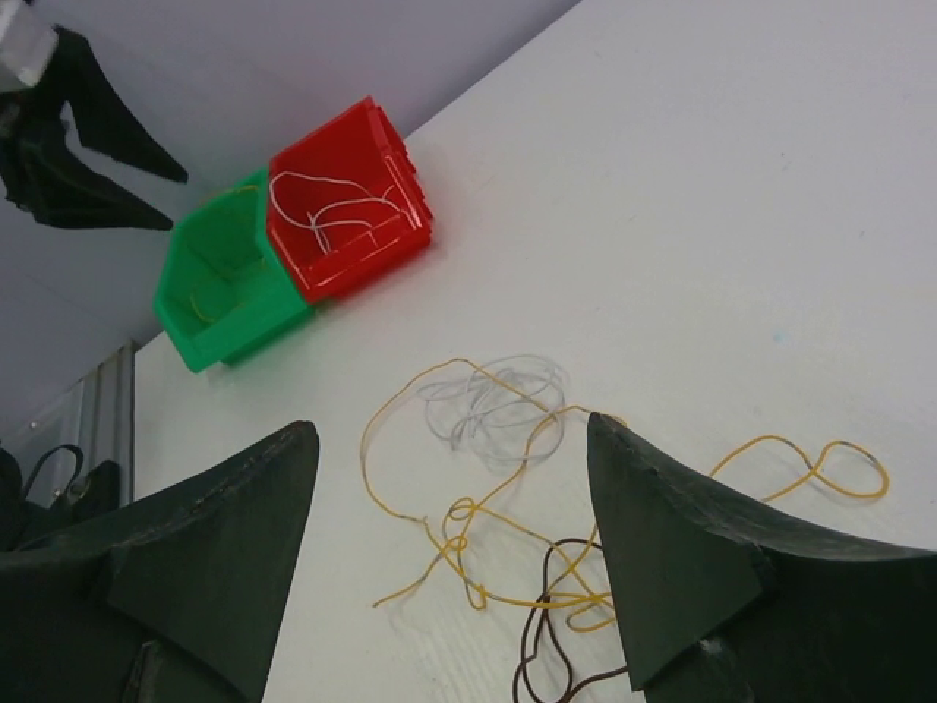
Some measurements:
estimated 3D distance, the red plastic bin at pixel (349, 216) to the green plastic bin at pixel (226, 293) ... 15.1 centimetres.
range to the red plastic bin at pixel (349, 216) ... 54.9 centimetres.
the red plastic bin at pixel (349, 216) est. width ... 12.9 centimetres.
the green plastic bin at pixel (226, 293) distance from viewpoint ... 57.8 centimetres.
